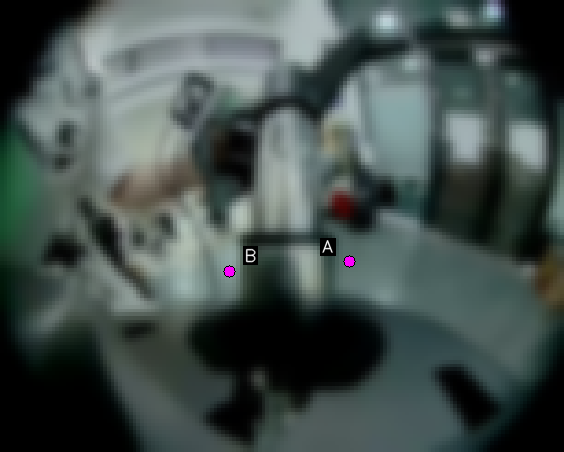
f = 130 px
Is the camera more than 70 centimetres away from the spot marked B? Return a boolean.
true
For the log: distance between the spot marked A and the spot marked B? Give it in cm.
136 centimetres
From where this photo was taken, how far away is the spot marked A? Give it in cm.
125 centimetres
